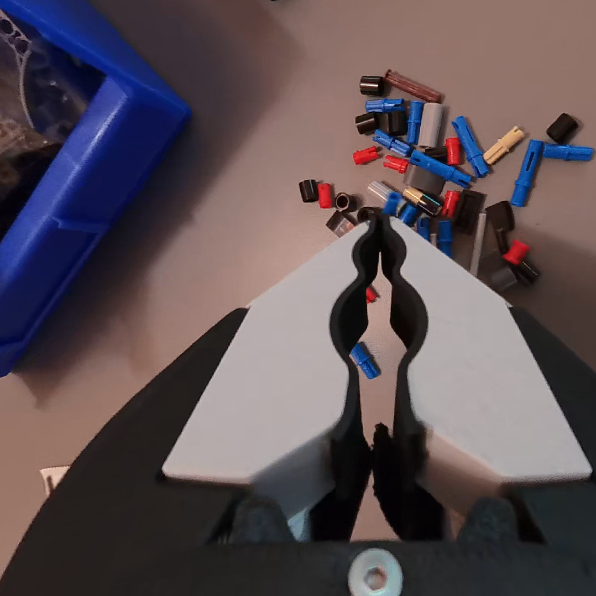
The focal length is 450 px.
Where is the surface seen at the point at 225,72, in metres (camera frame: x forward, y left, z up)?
(0.206, 0.030, 0.105)

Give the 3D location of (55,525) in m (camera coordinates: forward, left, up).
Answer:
(0.067, 0.030, -0.029)

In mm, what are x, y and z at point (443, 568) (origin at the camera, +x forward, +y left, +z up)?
(50, -17, -30)

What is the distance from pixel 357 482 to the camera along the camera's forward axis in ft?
0.62

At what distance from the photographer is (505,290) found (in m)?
0.15

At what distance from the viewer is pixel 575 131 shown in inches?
5.44

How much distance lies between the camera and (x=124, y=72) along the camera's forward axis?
0.16 meters

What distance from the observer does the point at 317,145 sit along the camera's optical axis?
18.8cm

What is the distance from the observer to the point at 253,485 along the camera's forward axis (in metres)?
0.07

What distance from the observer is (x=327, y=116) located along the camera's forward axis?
184 millimetres

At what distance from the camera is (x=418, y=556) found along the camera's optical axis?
0.05 m

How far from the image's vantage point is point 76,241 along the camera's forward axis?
208 millimetres
